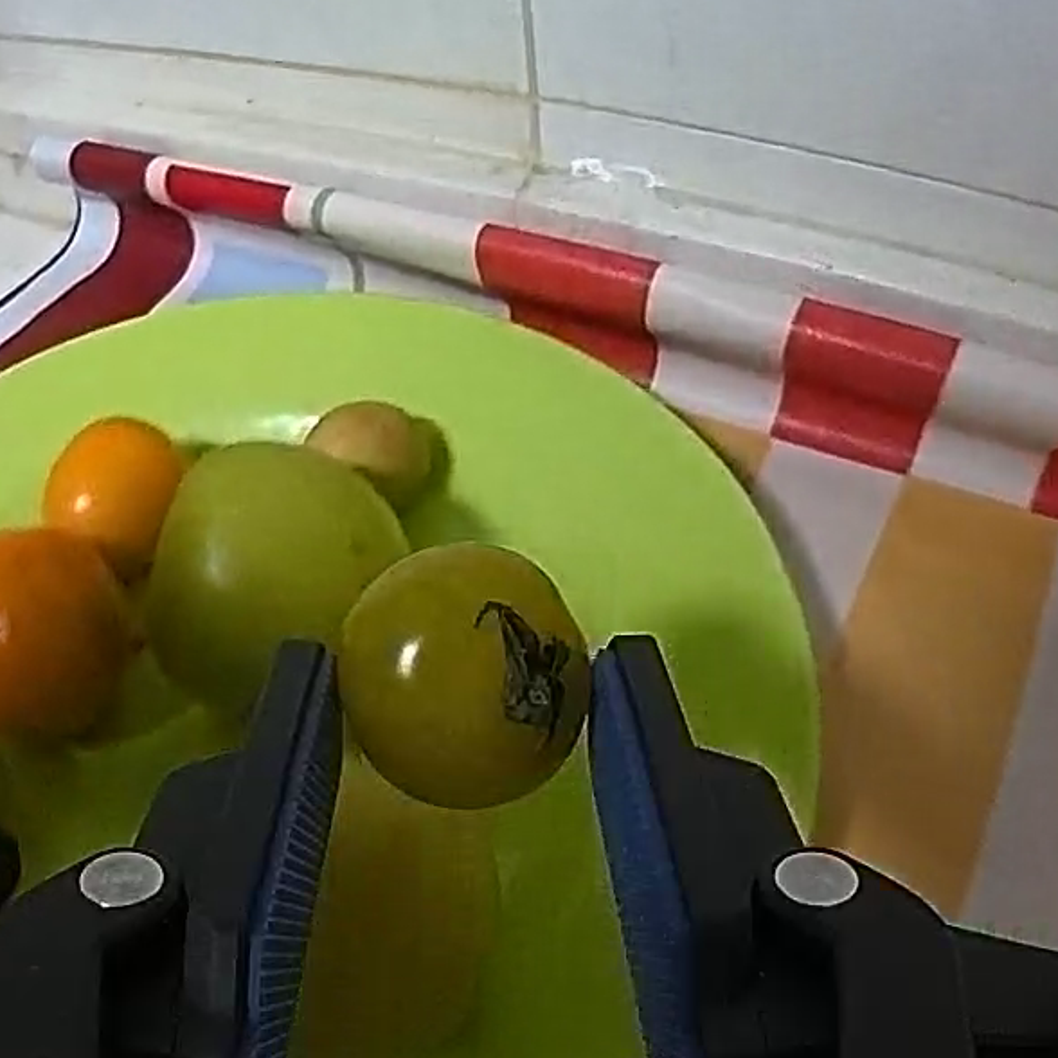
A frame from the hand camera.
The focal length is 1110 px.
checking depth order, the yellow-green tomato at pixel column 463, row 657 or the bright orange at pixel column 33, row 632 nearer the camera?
The yellow-green tomato.
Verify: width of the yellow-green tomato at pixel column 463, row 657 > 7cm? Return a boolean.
False
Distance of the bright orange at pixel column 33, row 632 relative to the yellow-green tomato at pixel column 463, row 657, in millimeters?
106mm.
